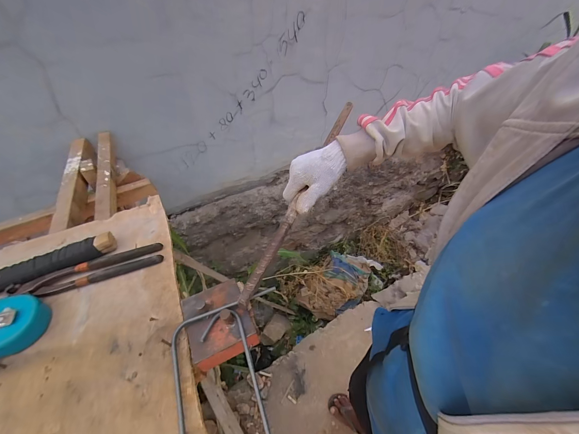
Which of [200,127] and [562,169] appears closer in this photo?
[562,169]

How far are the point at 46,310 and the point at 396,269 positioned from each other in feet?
6.464

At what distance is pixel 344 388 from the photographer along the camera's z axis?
114.1 cm

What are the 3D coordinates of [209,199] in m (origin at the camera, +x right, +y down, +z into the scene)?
(-0.422, -0.095, 1.345)

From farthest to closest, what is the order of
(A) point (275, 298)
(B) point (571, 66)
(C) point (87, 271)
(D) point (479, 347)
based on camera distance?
(A) point (275, 298) > (C) point (87, 271) > (D) point (479, 347) > (B) point (571, 66)

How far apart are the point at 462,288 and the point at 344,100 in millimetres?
1336

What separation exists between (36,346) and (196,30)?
0.928 meters

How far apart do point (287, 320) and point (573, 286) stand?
5.852 feet

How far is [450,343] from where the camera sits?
25.2cm

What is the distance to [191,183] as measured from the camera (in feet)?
3.997

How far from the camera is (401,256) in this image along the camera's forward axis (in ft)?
6.780

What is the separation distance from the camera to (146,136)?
3.205 ft

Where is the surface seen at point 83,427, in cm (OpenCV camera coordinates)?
(-24.6, 25.0, 30.4)

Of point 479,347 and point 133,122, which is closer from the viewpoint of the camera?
point 479,347

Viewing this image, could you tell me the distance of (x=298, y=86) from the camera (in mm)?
1172

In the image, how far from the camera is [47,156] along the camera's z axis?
2.821ft

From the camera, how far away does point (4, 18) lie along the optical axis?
62.9 centimetres

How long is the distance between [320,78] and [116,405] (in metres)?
1.303

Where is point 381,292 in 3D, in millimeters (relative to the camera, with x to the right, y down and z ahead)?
(513, 424, 1429)

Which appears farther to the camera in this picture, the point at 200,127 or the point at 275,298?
the point at 275,298

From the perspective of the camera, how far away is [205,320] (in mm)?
379

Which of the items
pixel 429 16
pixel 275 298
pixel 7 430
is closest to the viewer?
pixel 7 430

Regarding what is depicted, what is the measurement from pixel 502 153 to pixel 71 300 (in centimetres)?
59.6
